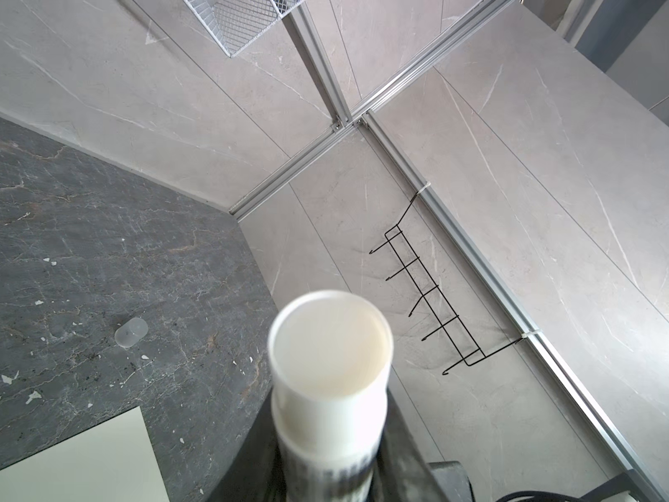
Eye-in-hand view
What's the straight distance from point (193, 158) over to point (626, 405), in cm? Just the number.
98.9
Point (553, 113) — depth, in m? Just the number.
0.656
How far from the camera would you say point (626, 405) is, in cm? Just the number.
55.4
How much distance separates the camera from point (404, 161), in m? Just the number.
0.721
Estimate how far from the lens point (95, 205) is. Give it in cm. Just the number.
41.1
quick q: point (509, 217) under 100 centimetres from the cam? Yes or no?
yes
